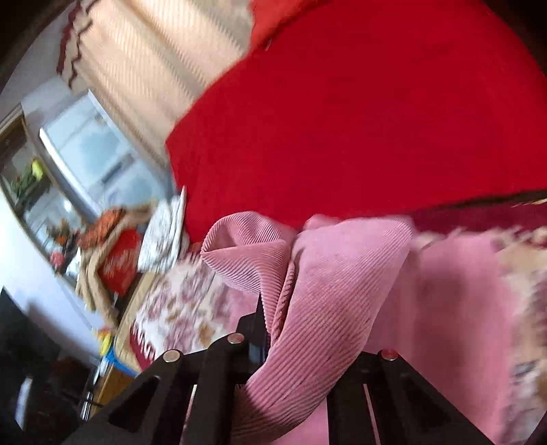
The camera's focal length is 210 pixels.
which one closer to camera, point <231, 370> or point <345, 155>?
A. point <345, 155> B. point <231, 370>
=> B
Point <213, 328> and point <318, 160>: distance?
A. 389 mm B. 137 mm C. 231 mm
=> A
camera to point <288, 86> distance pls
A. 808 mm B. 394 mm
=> B
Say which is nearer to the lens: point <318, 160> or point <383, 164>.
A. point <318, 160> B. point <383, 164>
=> B
